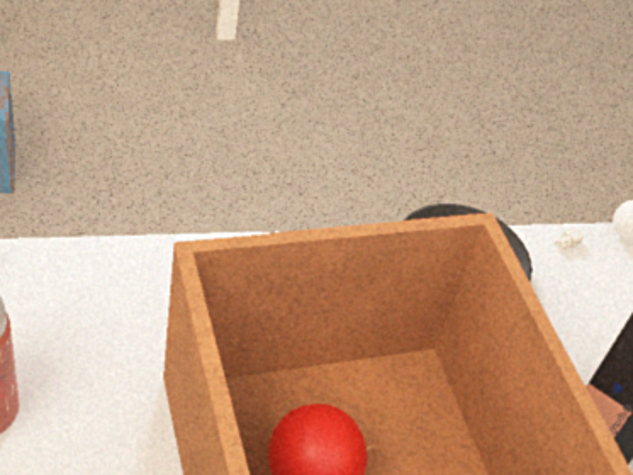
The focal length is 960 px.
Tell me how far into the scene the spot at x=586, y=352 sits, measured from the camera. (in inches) 36.2
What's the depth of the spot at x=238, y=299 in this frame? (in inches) 29.7
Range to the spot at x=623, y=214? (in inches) 40.0
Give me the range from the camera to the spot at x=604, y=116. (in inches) 104.8
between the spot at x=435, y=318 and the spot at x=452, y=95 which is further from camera spot at x=452, y=95
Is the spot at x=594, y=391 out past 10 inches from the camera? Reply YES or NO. YES
